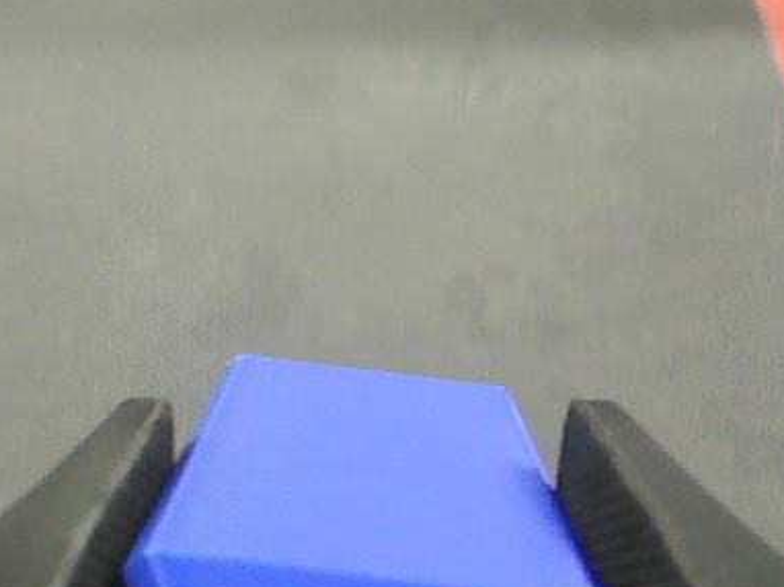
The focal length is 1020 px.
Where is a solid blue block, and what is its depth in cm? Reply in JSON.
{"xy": [358, 573], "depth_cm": 9.1}
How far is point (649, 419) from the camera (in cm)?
43.8
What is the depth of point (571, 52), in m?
0.625
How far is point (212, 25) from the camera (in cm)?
65.5
